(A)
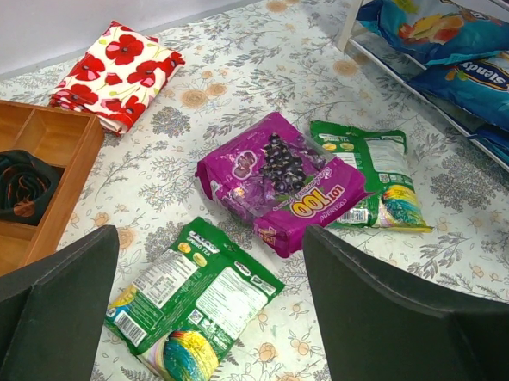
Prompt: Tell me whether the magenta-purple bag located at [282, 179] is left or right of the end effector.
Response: right

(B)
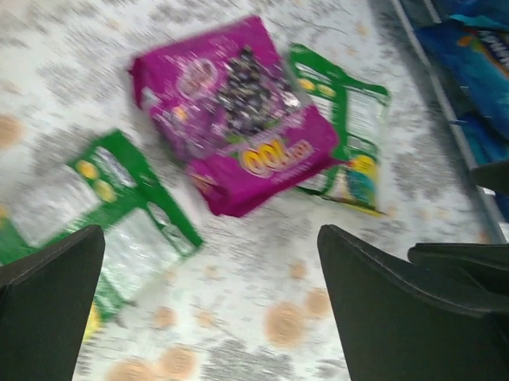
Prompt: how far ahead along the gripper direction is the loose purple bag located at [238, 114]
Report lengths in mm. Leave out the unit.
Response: 173

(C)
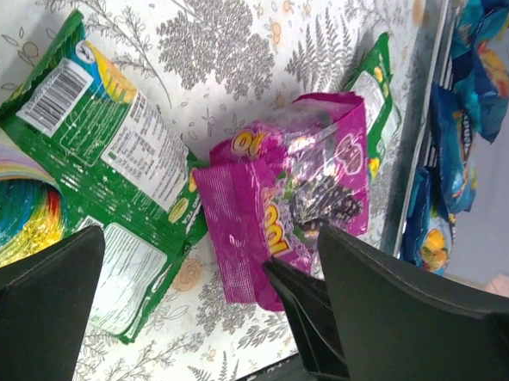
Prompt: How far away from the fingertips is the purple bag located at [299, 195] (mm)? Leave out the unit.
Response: 147

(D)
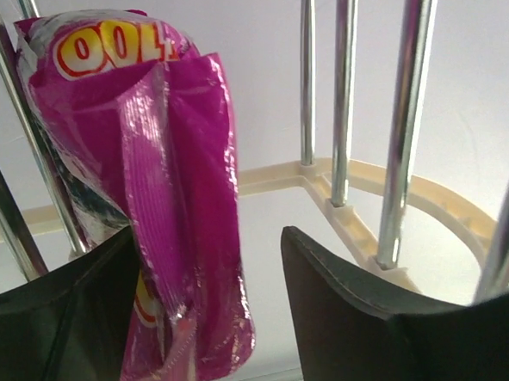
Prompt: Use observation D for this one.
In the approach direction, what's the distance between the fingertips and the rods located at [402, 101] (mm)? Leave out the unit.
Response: 36

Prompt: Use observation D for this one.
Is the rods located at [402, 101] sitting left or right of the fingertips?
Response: right

